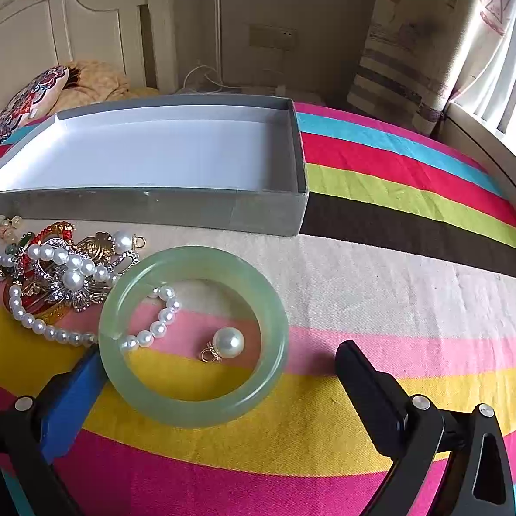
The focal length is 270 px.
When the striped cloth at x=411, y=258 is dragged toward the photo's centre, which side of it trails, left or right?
right
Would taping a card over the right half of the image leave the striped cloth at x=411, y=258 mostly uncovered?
no
